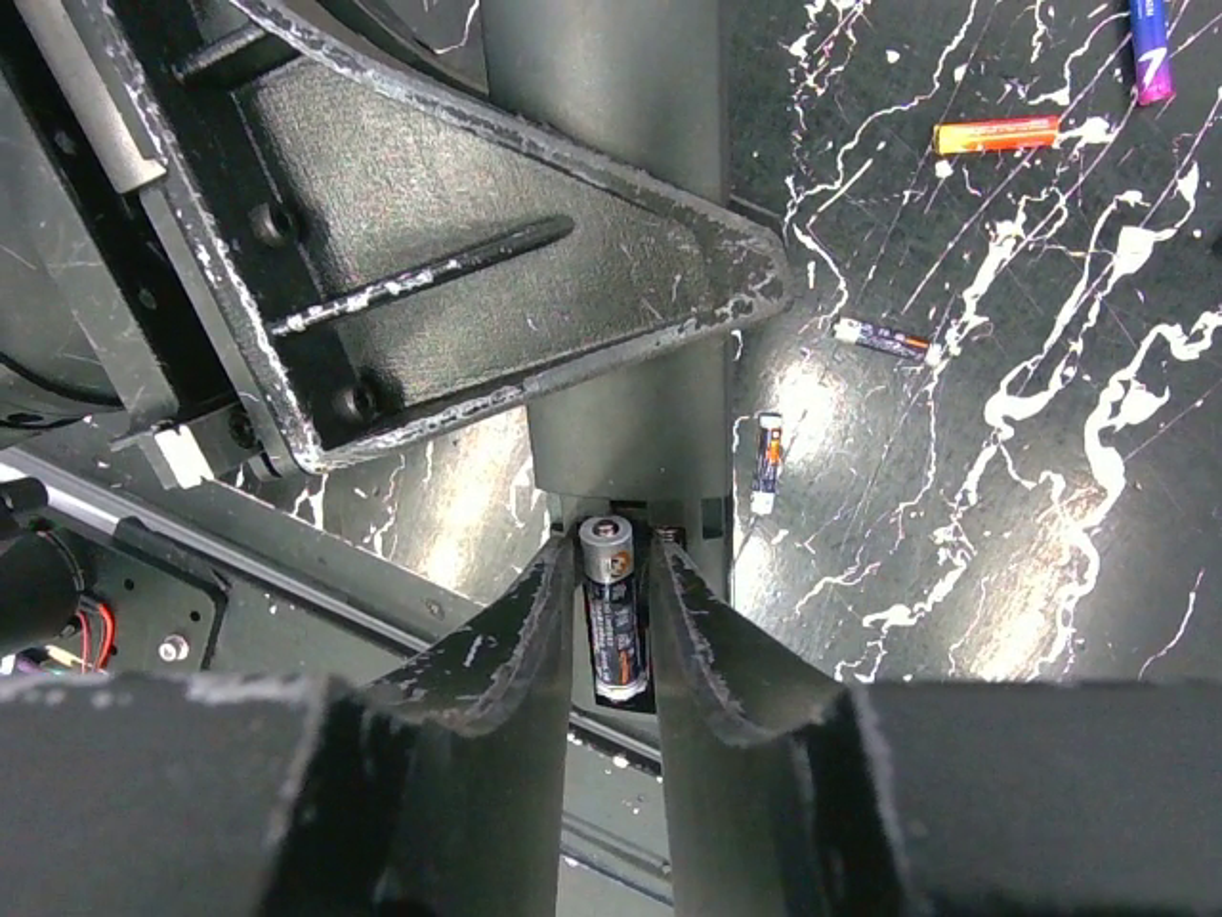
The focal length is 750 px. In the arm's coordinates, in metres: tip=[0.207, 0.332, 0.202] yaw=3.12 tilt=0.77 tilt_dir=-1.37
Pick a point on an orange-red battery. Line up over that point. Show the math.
Orange-red battery: at (1020, 132)
Where the gripper would land: (609, 564)
Gap right in the picture ≈ 0.122 m
Gap up in the picture ≈ 0.129 m
Picture right, in the arm's axes = (cos(yaw), sin(yaw)) = (cos(3.12), sin(3.12)) = (-1.000, 0.022)
Picture up, in the arm's axes = (-sin(yaw), cos(yaw)) = (-0.022, -1.000)
Move = gap right × picture right + gap up × picture up = 0.122 × (-1.000, 0.022) + 0.129 × (-0.022, -1.000) = (-0.125, -0.126) m
Goal = tip + move = (0.207, 0.332) + (-0.125, -0.126) = (0.082, 0.206) m
Distance to move = √((-0.125)² + (-0.126)²) = 0.177 m
Lined up to begin with (within 0.02 m)? 0.177 ≥ 0.02, so no
